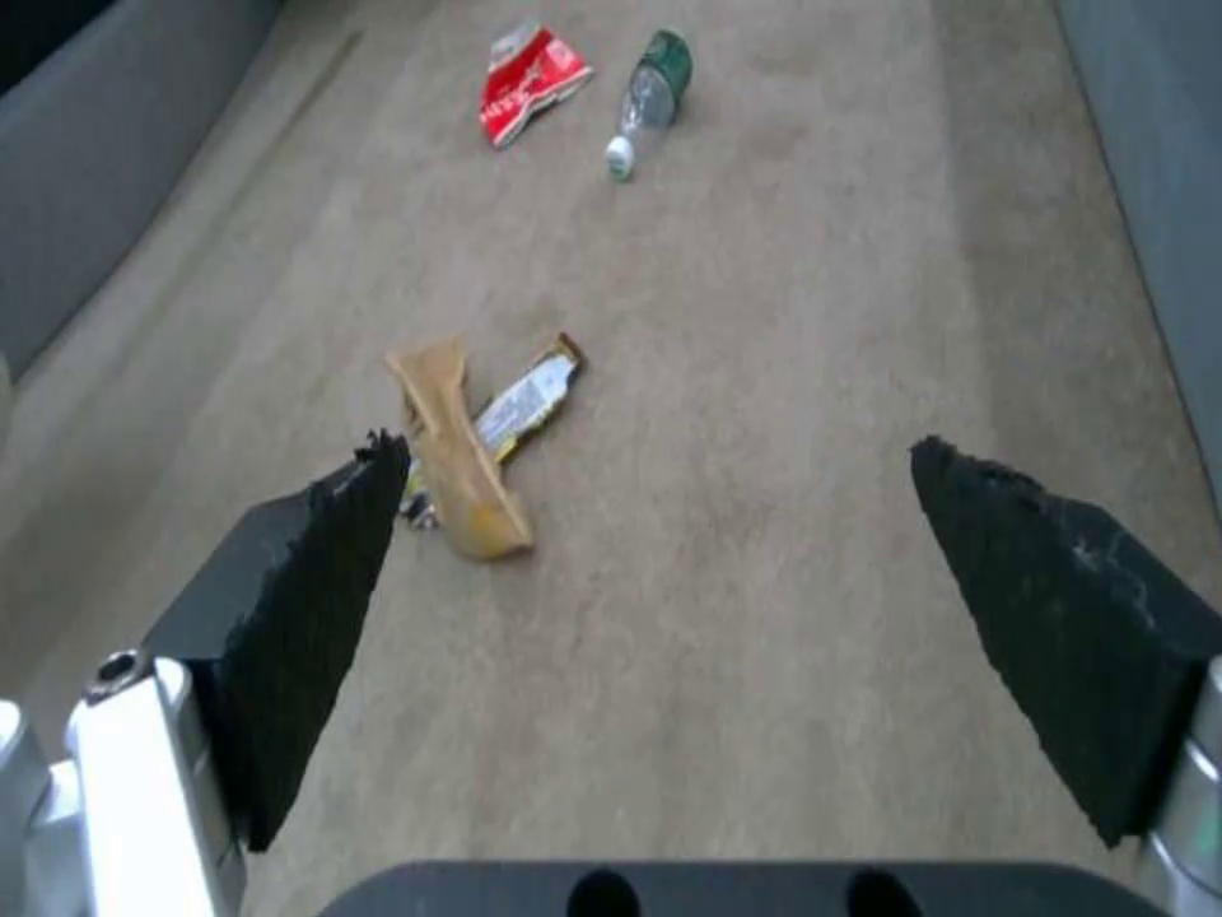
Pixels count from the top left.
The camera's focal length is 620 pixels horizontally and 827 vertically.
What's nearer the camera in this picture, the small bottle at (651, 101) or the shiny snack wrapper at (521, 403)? shiny snack wrapper
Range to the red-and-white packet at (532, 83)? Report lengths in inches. 33.2
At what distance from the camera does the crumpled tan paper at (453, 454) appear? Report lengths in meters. 0.479
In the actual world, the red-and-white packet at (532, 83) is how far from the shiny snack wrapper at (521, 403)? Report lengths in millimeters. 458
